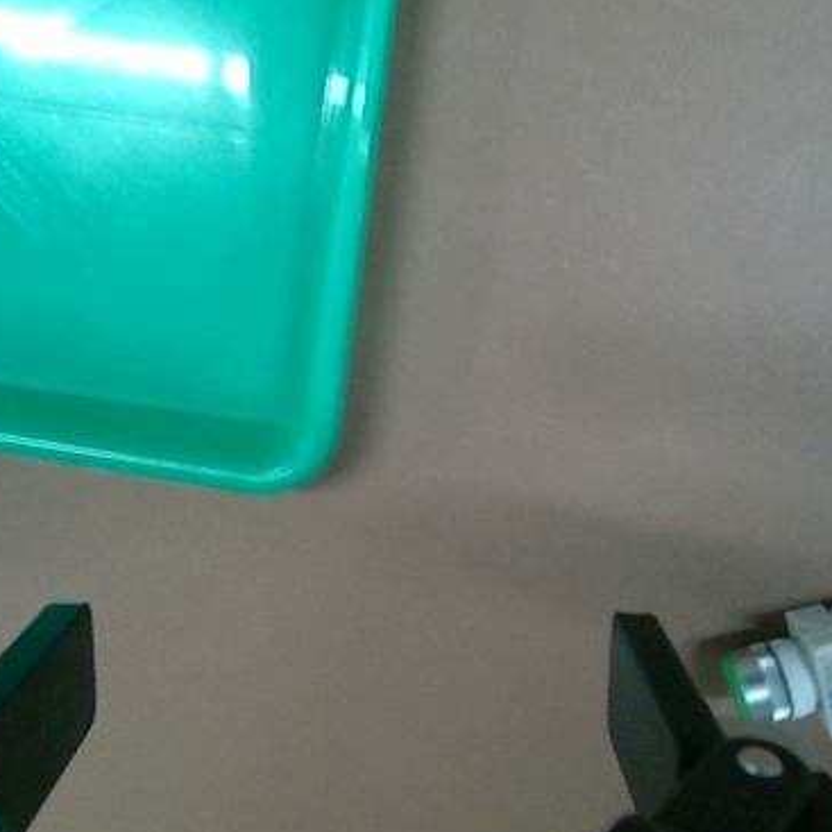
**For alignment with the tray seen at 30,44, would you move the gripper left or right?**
Looks like left.

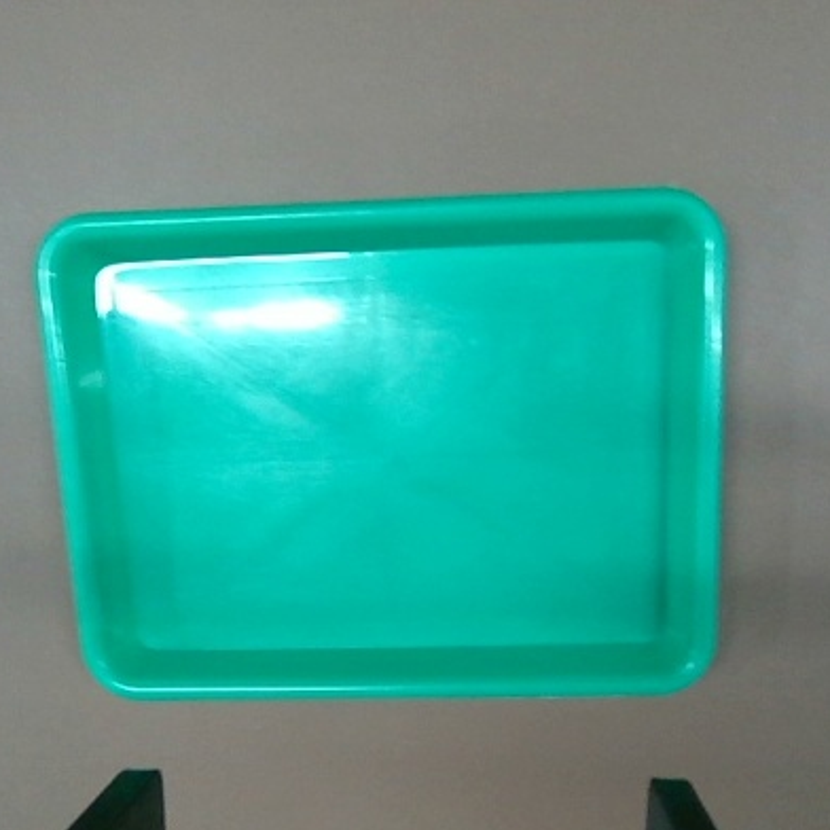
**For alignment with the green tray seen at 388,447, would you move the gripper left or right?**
Looks like left.

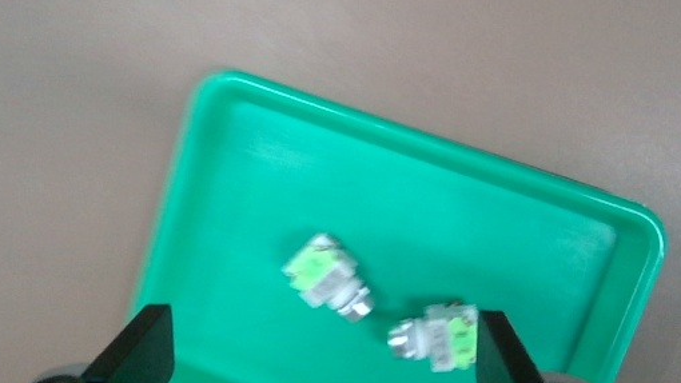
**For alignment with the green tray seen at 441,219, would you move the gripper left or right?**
Looks like right.

